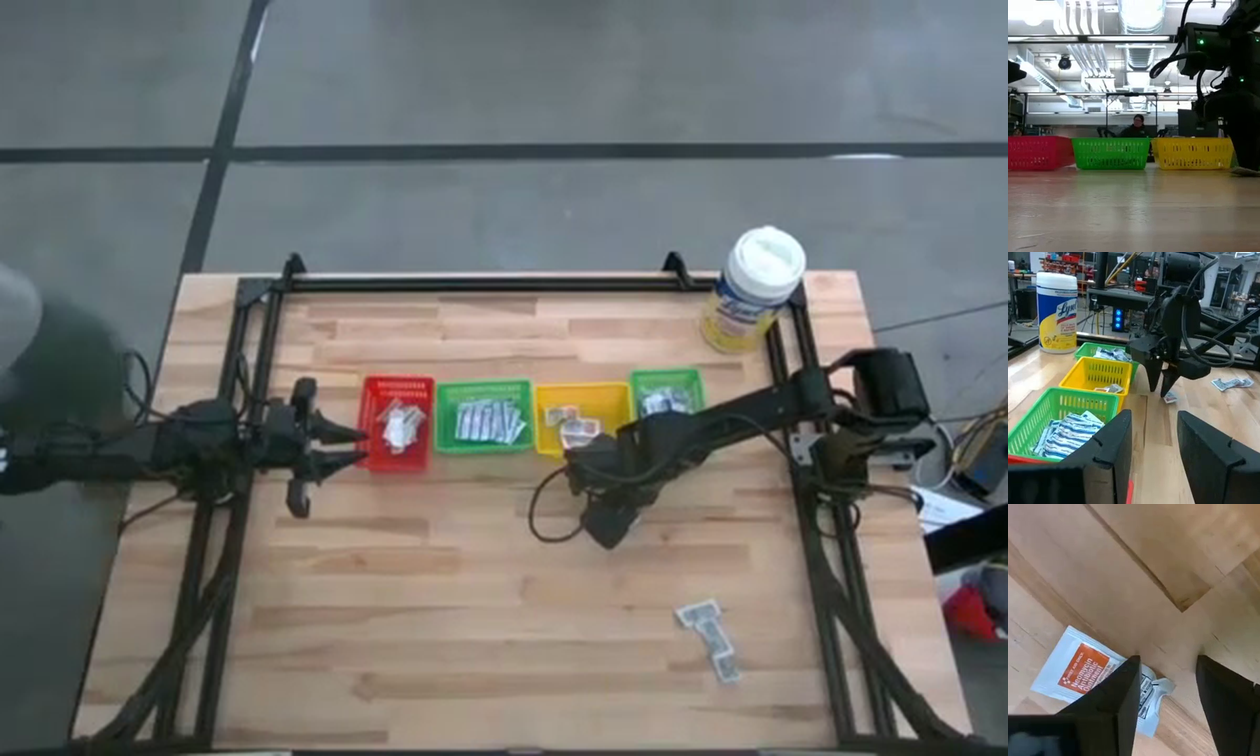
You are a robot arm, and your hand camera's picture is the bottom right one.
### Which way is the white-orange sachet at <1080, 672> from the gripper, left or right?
left

